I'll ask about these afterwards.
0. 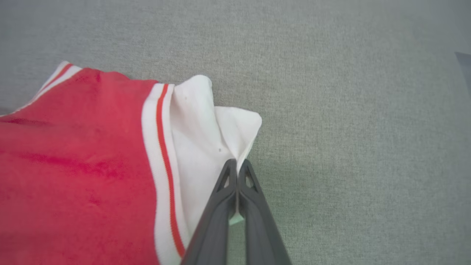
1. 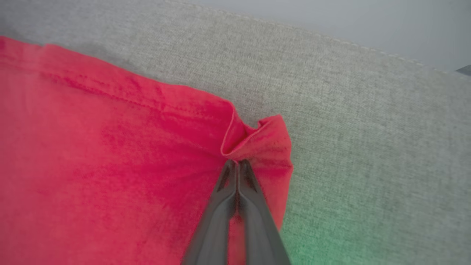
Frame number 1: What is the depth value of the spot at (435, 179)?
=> It's 102 mm away.
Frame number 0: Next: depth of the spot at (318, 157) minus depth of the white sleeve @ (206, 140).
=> by 26 mm
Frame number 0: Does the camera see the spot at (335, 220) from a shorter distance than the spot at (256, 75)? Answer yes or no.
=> yes
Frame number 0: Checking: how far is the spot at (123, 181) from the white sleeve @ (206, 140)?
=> The distance is about 63 mm.
